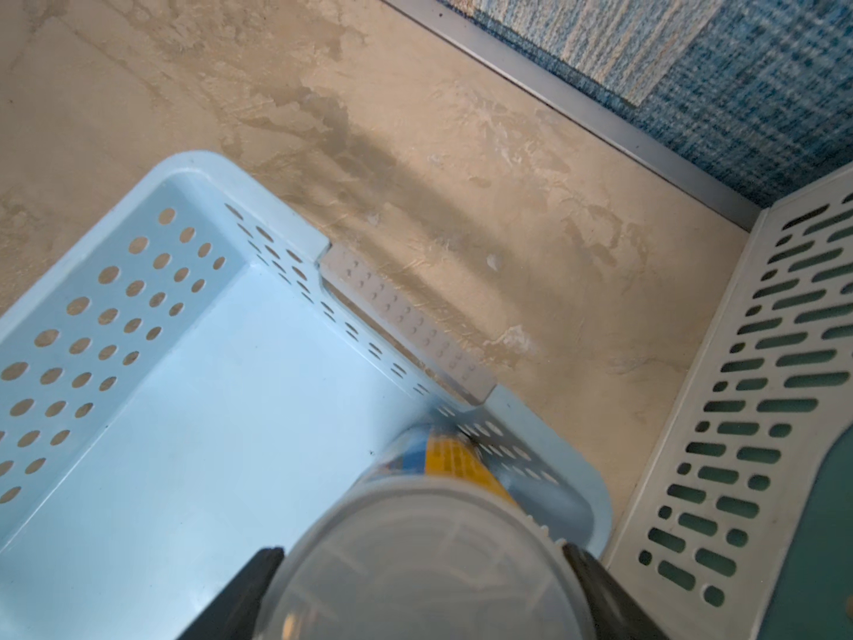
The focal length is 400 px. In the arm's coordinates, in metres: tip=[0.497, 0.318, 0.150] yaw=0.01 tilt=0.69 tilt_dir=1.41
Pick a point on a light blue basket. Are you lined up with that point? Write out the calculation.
Light blue basket: pixel (178, 371)
Spot straight below the gripper: (393, 502)
Gap right in the picture ≈ -0.119 m
Gap up in the picture ≈ 0.064 m
Picture right, in the arm's axes = (cos(yaw), sin(yaw)) = (cos(0.01), sin(0.01)) = (1.000, 0.010)
Picture up, in the arm's axes = (-sin(yaw), cos(yaw)) = (-0.010, 1.000)
Move = gap right * picture right + gap up * picture up = -0.119 * (1.000, 0.010) + 0.064 * (-0.010, 1.000) = (-0.120, 0.063) m
Target = tip + move = (0.497, 0.318) + (-0.120, 0.063) = (0.377, 0.381) m
Distance to move = sqrt((-0.120)^2 + 0.063^2) = 0.136 m
Lined up (within 0.02 m)? 0.136 >= 0.02, so no
